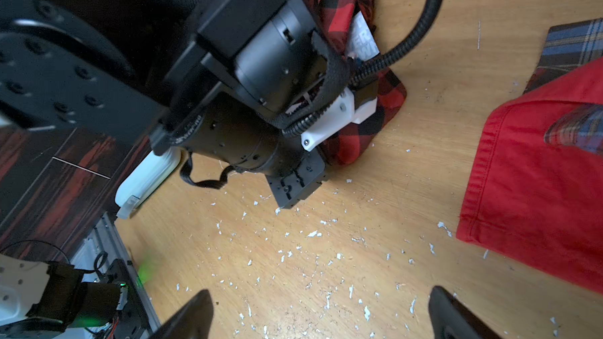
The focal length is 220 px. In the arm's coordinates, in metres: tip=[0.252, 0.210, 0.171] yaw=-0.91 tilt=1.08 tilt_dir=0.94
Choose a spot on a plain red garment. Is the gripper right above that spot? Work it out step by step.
Plain red garment: at (546, 209)
Going straight down, the gripper lands at: (390, 308)
Offset right in the image ≈ 0.145 m
Offset up in the image ≈ 0.066 m
Image right, in the arm's axes = (cos(yaw), sin(yaw)) = (cos(-0.91), sin(-0.91)) = (0.614, -0.790)
Image up, in the arm's axes = (-sin(yaw), cos(yaw)) = (0.790, 0.614)
Move = offset right × image right + offset up × image up = 0.145 × (0.614, -0.790) + 0.066 × (0.790, 0.614) = (0.141, -0.074) m
New position = tip + move = (0.252, 0.210) + (0.141, -0.074) = (0.393, 0.136) m
Length of the move = √(0.141² + (-0.074)²) = 0.159 m
Lined up (within 0.02 m)? 0.159 ≥ 0.02, so no
